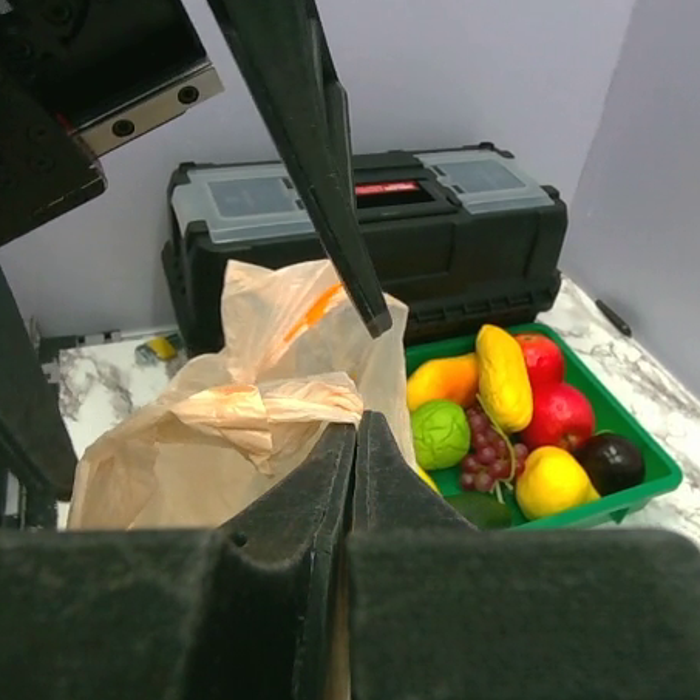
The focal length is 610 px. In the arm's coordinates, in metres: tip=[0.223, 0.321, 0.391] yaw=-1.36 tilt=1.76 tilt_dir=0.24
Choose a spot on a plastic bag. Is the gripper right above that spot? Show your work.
Plastic bag: at (238, 419)
Where the gripper would land: below the image
Offset right in the image ≈ -0.028 m
Offset up in the image ≈ -0.007 m (measured in the arm's xy plane; from this camera angle, the point appears above the landing spot)
Image right, in the arm's axes = (cos(yaw), sin(yaw)) = (cos(-1.36), sin(-1.36)) = (0.209, -0.978)
Image up, in the arm's axes = (-sin(yaw), cos(yaw)) = (0.978, 0.209)
Move = offset right × image right + offset up × image up = -0.028 × (0.209, -0.978) + (-0.007) × (0.978, 0.209) = (-0.013, 0.026) m
Target = tip + move = (0.223, 0.321) + (-0.013, 0.026) = (0.210, 0.347) m
Length of the move = √((-0.013)² + 0.026²) = 0.029 m
Lined up (within 0.02 m)? 0.029 ≥ 0.02, so no
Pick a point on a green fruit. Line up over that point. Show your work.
Green fruit: at (441, 434)
Where the gripper would land: below the image
Offset right in the image ≈ 0.102 m
Offset up in the image ≈ 0.292 m
Image right, in the arm's axes = (cos(yaw), sin(yaw)) = (cos(-1.36), sin(-1.36)) = (0.209, -0.978)
Image up, in the arm's axes = (-sin(yaw), cos(yaw)) = (0.978, 0.209)
Move = offset right × image right + offset up × image up = 0.102 × (0.209, -0.978) + 0.292 × (0.978, 0.209) = (0.307, -0.039) m
Target = tip + move = (0.223, 0.321) + (0.307, -0.039) = (0.530, 0.282) m
Length of the move = √(0.307² + (-0.039)²) = 0.309 m
Lined up before the move (within 0.02 m)? 0.309 ≥ 0.02, so no
